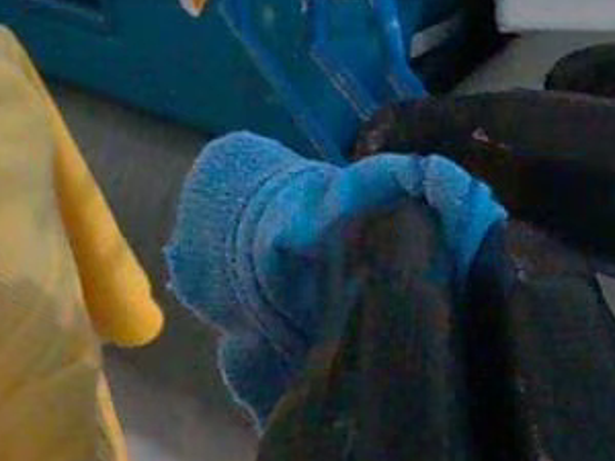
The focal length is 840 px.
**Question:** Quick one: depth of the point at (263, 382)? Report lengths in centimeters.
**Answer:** Roughly 11.4 centimetres

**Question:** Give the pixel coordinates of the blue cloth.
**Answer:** (279, 224)

